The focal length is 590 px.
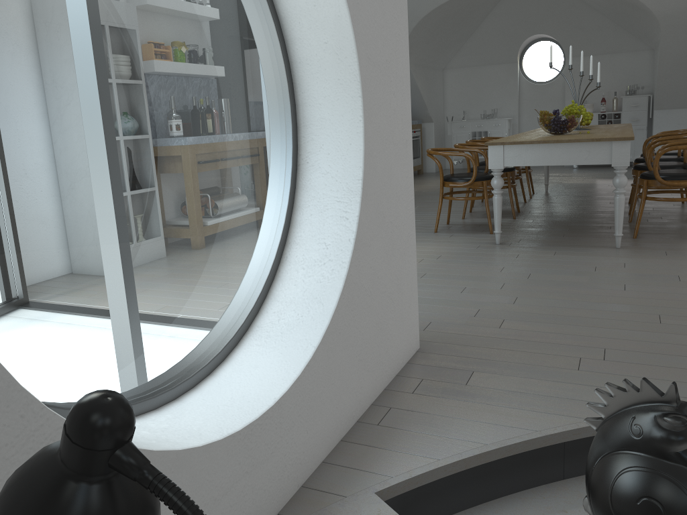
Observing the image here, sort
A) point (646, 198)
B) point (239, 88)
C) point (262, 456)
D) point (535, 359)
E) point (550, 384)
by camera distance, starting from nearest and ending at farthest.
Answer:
point (262, 456) → point (550, 384) → point (535, 359) → point (646, 198) → point (239, 88)

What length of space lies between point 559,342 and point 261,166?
110 feet

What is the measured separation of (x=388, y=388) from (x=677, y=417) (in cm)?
113

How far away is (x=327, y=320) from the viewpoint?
1839mm

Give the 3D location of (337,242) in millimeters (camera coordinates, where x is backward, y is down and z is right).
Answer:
(-2008, 9, -19)

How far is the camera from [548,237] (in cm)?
480

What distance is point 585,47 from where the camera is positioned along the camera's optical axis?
1003 cm

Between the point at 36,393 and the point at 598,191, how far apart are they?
628 inches

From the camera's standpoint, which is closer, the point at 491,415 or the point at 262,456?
the point at 262,456

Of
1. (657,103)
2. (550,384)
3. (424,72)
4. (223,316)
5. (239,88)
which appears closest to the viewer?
(550,384)

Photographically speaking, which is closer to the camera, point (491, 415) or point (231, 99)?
point (491, 415)

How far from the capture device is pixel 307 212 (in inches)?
82.5

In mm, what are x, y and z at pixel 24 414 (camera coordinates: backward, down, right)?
(-898, 265, -482)

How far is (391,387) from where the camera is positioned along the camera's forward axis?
89.9 inches

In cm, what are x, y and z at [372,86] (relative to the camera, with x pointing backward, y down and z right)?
(-208, -53, 10)

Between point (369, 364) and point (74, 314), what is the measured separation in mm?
18160

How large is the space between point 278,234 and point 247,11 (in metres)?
16.2

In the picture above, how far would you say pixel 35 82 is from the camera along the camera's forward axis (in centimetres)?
1830

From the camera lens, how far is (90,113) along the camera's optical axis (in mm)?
17017

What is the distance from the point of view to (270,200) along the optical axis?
1772 cm

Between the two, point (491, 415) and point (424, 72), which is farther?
point (424, 72)

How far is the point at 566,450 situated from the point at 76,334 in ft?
60.1

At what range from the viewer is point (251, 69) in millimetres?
35210
